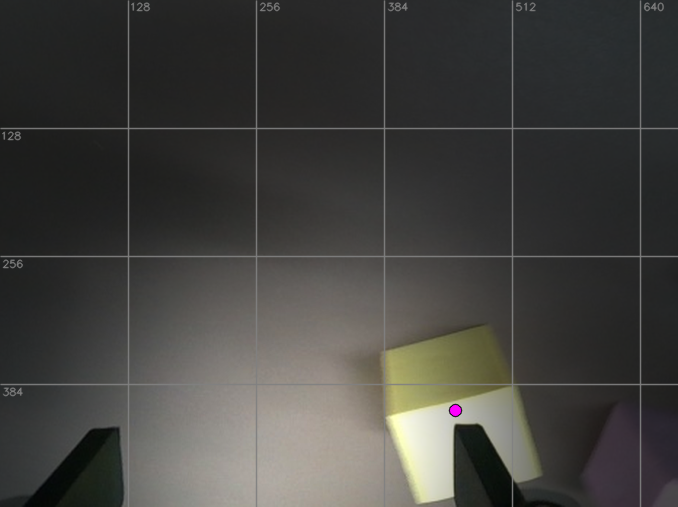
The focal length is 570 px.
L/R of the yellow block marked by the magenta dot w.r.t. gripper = right
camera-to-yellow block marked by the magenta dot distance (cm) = 27.1
